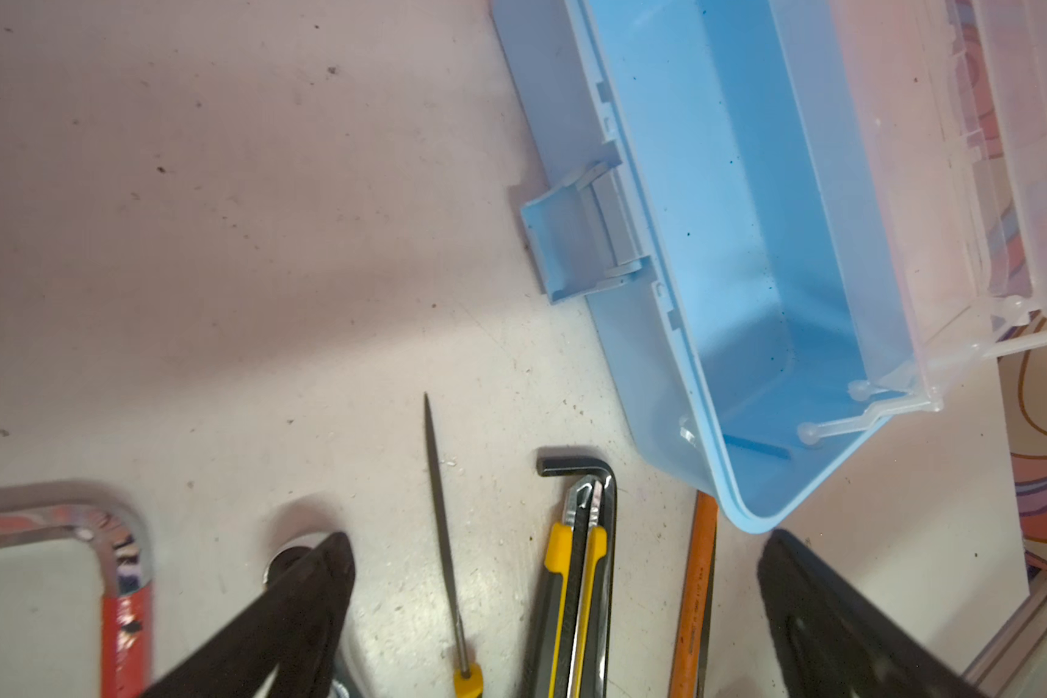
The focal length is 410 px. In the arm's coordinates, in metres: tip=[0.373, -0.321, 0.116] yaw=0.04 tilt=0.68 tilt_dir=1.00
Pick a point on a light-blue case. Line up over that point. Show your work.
Light-blue case: pixel (725, 219)
Going straight down, the gripper lands at: (453, 462)
Gap right in the image ≈ 0.168 m
Gap up in the image ≈ 0.127 m
Image right, in the arm's axes = (cos(yaw), sin(yaw)) = (cos(0.04), sin(0.04)) = (0.999, 0.040)
Image up, in the arm's axes = (-sin(yaw), cos(yaw)) = (-0.040, 0.999)
Move = gap right * image right + gap up * image up = 0.168 * (0.999, 0.040) + 0.127 * (-0.040, 0.999) = (0.163, 0.134) m
New position = tip + move = (0.373, -0.321) + (0.163, 0.134) = (0.536, -0.187) m
Length of the move = sqrt(0.163^2 + 0.134^2) = 0.211 m
Already lined up (within 0.02 m)? 0.211 >= 0.02, so no
